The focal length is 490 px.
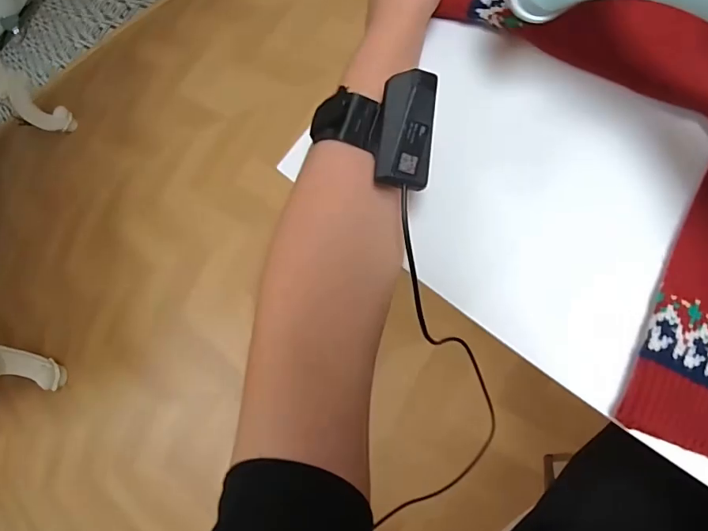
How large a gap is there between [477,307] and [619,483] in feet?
0.723

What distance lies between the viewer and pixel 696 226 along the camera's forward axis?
25.9 cm

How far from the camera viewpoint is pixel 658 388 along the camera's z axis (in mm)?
241

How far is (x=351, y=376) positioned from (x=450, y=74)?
9.48 inches

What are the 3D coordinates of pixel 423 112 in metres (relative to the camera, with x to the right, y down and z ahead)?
(0.039, -0.091, 0.278)

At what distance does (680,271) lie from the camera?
0.256m

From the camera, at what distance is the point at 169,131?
1604mm

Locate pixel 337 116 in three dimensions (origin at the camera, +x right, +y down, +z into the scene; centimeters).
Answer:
(-1.4, -9.6, 30.8)

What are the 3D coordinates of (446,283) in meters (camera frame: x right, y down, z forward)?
(0.062, 0.012, 0.321)

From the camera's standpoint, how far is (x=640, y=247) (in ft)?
0.902

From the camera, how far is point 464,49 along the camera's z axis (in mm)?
359

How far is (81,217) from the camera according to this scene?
182.8cm

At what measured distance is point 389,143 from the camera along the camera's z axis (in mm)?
283

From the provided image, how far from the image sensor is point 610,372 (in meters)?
0.266
